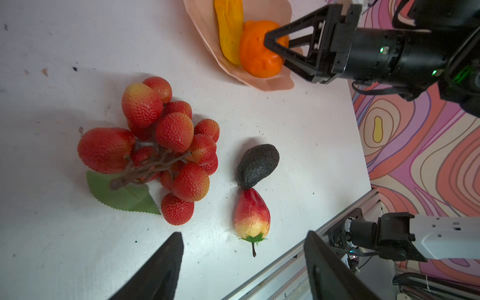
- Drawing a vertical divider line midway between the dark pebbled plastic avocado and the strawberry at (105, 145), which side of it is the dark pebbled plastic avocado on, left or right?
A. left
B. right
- B. right
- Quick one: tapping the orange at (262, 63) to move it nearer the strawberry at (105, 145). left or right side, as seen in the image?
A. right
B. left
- A. right
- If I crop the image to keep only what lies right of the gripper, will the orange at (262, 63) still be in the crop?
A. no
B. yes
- B. yes
